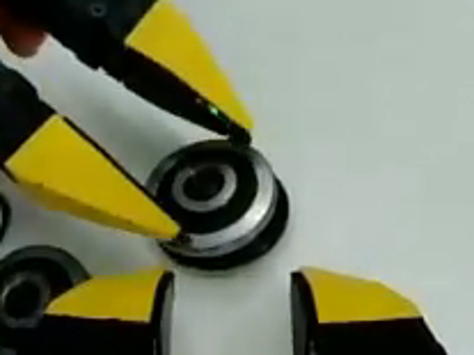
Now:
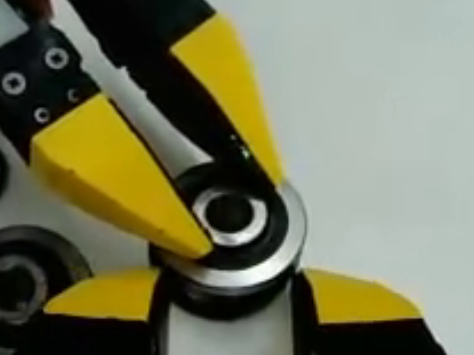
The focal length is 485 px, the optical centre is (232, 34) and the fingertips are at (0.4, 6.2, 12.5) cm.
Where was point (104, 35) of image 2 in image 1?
[76, 46]
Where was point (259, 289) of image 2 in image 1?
[236, 247]
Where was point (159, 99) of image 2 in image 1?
[134, 86]
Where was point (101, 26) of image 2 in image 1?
[72, 39]
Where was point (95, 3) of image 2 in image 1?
[61, 22]
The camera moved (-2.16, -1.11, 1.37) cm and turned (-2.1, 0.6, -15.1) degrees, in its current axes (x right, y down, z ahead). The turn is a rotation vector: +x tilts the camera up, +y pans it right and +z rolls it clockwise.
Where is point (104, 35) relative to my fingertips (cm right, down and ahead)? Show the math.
Same point in image 1: (76, 46)
Lens distortion: too large to triangulate
Depth ≈ 13.9 cm
Right of the camera = (x - centre x) × depth / focal length = (104 - 232) × 13.9 / 485 = -3.7 cm
Down from the camera = (y - centre y) × depth / focal length = (35 - 34) × 13.9 / 485 = 0.0 cm
From the fingertips = (right, down, depth) - fingertips = (-3.7, 0.0, 13.9) - (0.4, 6.2, 12.5) = (-4.1, -6.2, 1.4) cm
Would closing now pinch that exact spot? no
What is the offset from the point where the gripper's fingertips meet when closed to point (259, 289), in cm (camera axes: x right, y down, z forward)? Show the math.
Same point in image 1: (236, 247)
Lens distortion: too large to triangulate
Depth ≈ 10.8 cm
Right of the camera ≈ 0.7 cm
Down from the camera ≈ 6.3 cm
From the fingertips = (right, down, depth) - fingertips = (0.7, 6.3, 10.8) - (0.4, 6.2, 12.5) = (0.3, 0.1, -1.7) cm
Would closing now pinch that exact spot? yes
